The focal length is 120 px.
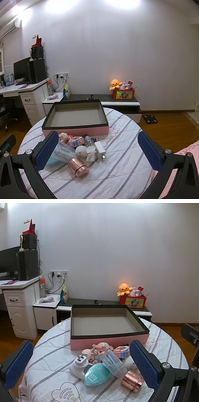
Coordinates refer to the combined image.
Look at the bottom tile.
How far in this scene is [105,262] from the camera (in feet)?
4.823

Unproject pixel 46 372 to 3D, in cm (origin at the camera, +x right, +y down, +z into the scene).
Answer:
(-13.2, 18.8, 24.3)

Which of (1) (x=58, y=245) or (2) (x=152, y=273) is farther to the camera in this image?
(2) (x=152, y=273)

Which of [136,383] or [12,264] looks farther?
[12,264]

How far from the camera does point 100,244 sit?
1.376 meters

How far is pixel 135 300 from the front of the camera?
144.6 centimetres

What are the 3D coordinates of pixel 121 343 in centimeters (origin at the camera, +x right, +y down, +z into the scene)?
(7.8, 14.0, 37.7)

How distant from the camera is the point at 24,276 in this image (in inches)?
44.63

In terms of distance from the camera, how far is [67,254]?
1400 millimetres

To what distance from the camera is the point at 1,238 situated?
46.07 inches

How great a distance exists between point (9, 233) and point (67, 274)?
4.019 ft

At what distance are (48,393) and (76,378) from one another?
8.5 centimetres

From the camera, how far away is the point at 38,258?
4.511 ft

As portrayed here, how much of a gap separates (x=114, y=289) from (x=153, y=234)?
1.027 metres

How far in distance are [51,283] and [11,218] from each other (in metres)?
1.368

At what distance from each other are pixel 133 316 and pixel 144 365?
45.0 cm

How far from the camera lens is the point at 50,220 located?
1.194m

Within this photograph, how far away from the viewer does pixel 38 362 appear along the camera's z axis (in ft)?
0.886

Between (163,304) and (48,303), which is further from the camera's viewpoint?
(163,304)

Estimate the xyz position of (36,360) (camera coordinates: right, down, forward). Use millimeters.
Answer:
(-180, 172, 275)

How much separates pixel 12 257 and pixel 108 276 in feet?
4.533
